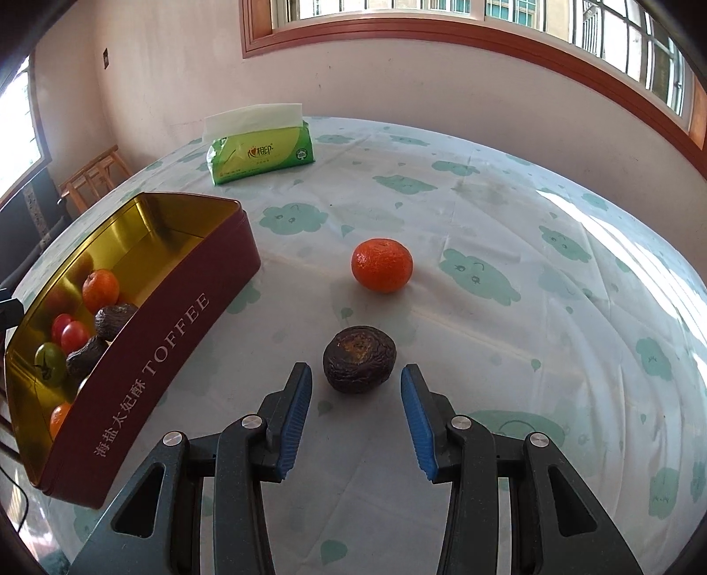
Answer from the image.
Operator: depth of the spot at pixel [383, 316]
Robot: 0.163 m
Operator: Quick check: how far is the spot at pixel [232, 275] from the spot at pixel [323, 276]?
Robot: 0.063 m
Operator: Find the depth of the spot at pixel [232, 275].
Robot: 0.167 m
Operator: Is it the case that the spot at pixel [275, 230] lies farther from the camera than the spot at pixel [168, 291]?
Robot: Yes
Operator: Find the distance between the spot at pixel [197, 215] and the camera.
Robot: 0.194 m
